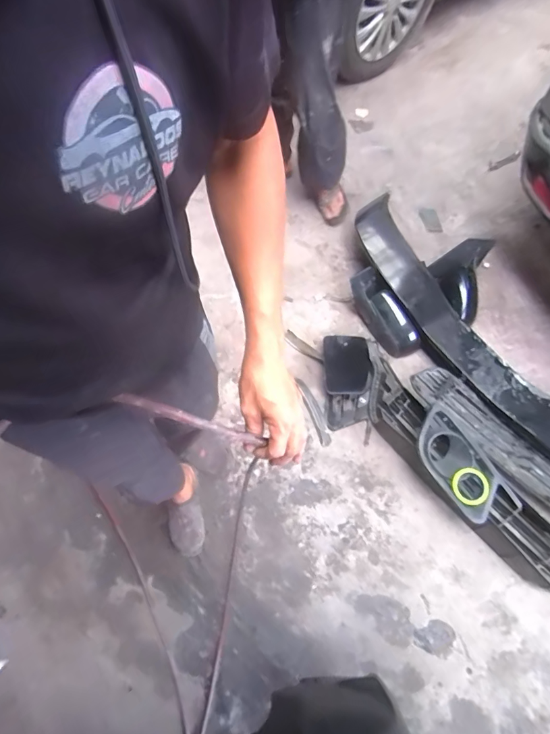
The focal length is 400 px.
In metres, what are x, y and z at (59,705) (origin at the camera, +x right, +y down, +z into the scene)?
(-0.554, 0.869, 1.028)

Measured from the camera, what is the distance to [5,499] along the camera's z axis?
1209mm

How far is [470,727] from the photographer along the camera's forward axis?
1.023 m

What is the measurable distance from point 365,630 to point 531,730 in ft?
1.539

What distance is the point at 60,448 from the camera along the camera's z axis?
1.974 ft

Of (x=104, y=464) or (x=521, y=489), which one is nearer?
(x=104, y=464)

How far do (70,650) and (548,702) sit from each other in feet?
4.160

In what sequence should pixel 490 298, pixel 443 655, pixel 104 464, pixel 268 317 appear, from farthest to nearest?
pixel 490 298, pixel 443 655, pixel 104 464, pixel 268 317

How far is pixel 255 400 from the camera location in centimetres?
48.1

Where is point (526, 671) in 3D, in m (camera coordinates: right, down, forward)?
(0.675, 0.818, 1.059)

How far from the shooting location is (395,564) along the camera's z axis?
45.13 inches

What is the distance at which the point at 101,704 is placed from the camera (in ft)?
3.370

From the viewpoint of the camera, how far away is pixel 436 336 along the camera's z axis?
4.313 feet

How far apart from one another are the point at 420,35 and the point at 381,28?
1.395 ft

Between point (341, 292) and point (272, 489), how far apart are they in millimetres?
724

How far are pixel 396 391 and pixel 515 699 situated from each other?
2.827 ft

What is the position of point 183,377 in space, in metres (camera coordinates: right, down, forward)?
(-0.148, 0.018, 0.656)

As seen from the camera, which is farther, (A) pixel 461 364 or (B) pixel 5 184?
(A) pixel 461 364

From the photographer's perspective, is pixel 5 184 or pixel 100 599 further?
pixel 100 599

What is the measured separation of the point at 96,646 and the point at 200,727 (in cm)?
33.9

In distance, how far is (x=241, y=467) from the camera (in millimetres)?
1267

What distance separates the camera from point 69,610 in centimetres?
111.0

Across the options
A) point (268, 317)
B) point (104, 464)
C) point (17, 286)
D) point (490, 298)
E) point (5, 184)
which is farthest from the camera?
point (490, 298)
